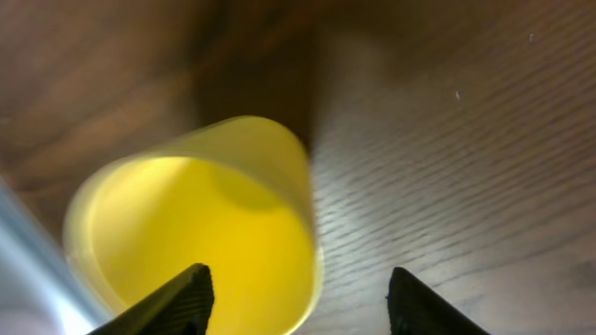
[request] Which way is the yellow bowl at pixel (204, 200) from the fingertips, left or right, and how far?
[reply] 0.044 m to the left
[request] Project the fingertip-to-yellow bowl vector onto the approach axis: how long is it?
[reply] 0.062 m
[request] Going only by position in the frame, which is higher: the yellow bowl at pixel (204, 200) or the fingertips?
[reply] the yellow bowl at pixel (204, 200)
